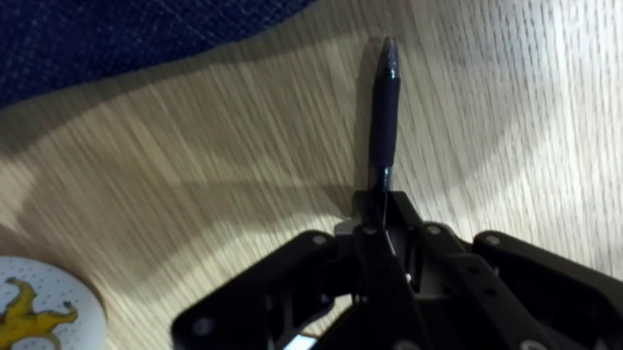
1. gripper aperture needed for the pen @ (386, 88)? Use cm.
About 1.1 centimetres.
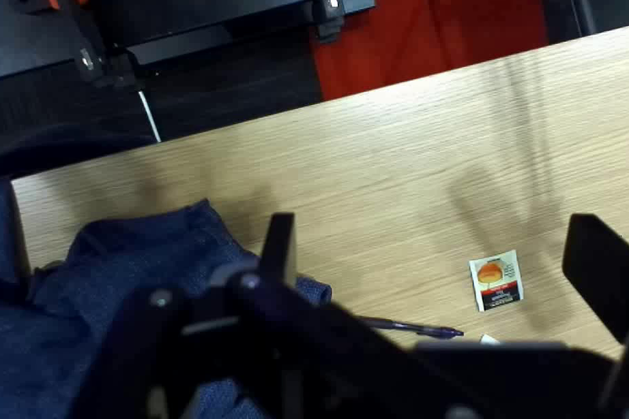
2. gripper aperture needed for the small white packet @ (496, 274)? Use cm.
About 5.7 centimetres.
